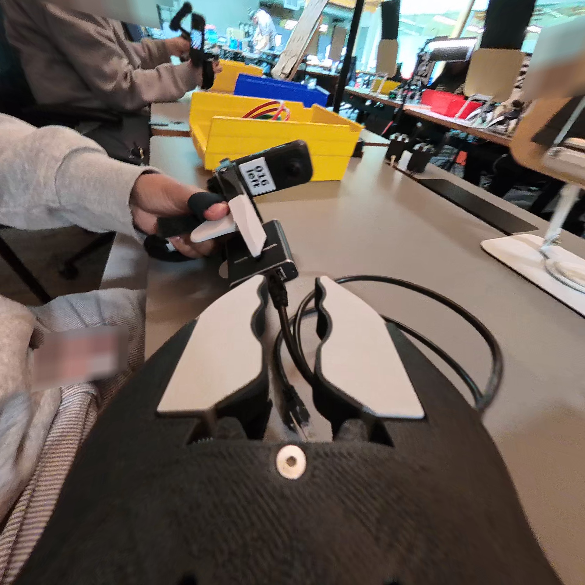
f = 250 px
sensor-to-yellow bin at (269, 139) distance ... 41.3 cm
the grey table at (380, 221) distance to camera ... 41.9 cm
camera depth of the switch at (275, 234) ... 20.1 cm
